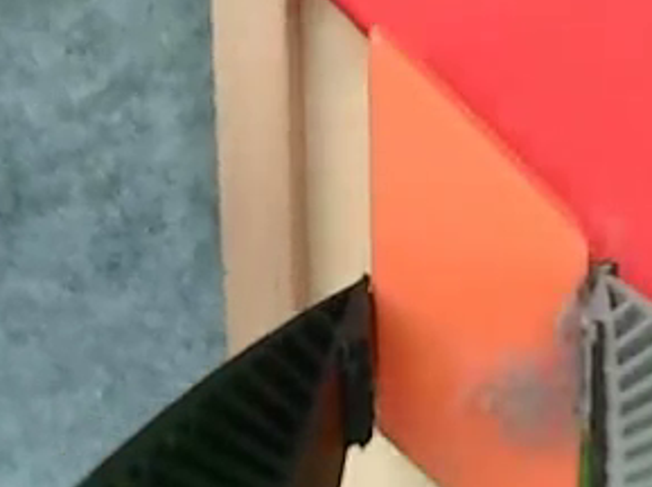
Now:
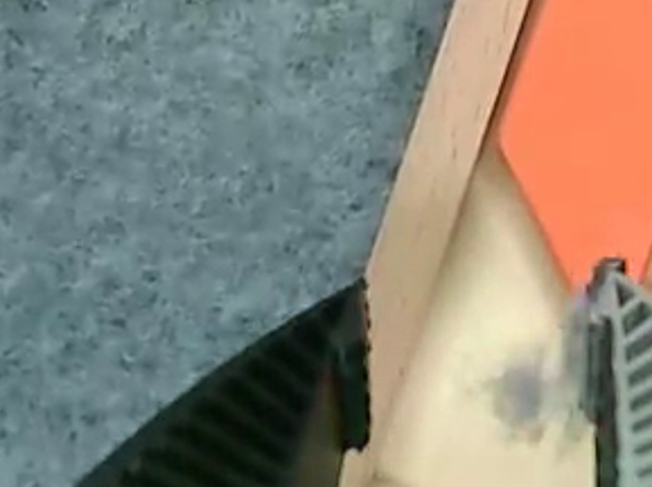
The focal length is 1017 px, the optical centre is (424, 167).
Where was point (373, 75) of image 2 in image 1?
[180, 256]
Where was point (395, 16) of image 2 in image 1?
[180, 193]
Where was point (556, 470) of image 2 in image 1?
out of view
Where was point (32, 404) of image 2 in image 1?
out of view
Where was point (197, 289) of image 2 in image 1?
out of view
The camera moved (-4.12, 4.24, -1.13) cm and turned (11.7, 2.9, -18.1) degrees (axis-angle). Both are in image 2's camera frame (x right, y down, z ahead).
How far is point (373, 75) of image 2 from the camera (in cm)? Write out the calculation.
In image 1: (180, 256)
Lens distortion: small
Without the rotation = (180, 256) rotated by (-11.7, -2.9, 18.1) degrees = (67, 377)
Parallax in x = 67 − 373 = -306 px
Pixels from centre = 67 − 424 = -357 px
Depth = (focal length × move right − pixels from centre × move ahead) / parallax = (1017 × (-4.12) − (-357) × (-1.13)) / (-306) = (-4190.04 − 403.41) / (-306) = -4593.45 / (-306) = 15.0 cm
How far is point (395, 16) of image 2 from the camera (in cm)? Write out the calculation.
In image 1: (180, 193)
Lens distortion: small
Without the rotation = (180, 193) rotated by (-11.7, -2.9, 18.1) degrees = (91, 314)
Parallax in x = 91 − 395 = -304 px
Pixels from centre = 91 − 424 = -333 px
Depth = (focal length × move right − pixels from centre × move ahead) / parallax = (1017 × (-4.12) − (-333) × (-1.13)) / (-304) = (-4190.04 − 376.29) / (-304) = -4566.33 / (-304) = 15.0 cm
